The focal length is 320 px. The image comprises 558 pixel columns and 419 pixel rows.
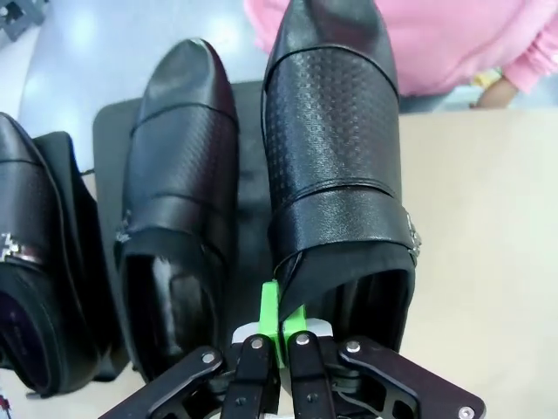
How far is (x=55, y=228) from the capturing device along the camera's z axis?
0.724ft

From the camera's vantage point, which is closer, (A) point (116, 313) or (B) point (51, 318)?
(B) point (51, 318)

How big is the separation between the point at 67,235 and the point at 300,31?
0.253 m

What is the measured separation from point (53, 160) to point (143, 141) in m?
0.117

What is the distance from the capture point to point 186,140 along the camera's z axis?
0.682 ft

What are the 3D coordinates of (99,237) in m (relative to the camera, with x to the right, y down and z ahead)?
(-0.175, 0.022, 0.275)

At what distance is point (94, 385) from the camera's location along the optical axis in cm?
31.2

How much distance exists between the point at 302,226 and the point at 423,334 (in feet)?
1.016

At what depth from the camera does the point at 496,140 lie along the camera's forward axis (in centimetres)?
39.1

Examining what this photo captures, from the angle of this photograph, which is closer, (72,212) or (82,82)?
(72,212)

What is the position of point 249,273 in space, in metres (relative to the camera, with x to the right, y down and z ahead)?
(-0.025, 0.050, 0.265)

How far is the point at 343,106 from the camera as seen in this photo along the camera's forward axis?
130mm

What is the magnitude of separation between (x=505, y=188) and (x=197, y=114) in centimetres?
42.1

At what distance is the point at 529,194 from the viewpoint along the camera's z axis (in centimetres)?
38.0

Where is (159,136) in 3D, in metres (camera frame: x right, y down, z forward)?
(-0.087, -0.056, 0.213)

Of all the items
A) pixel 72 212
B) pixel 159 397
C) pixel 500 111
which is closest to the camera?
pixel 159 397

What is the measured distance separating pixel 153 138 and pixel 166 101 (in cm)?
3.2

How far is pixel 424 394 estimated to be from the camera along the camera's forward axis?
0.245 ft

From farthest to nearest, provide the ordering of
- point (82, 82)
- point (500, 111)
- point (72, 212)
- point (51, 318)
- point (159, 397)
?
point (82, 82), point (500, 111), point (72, 212), point (51, 318), point (159, 397)

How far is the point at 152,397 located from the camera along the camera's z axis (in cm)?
8.5

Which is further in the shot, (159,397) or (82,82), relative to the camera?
(82,82)

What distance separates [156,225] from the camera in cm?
17.4

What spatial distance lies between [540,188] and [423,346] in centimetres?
31.7
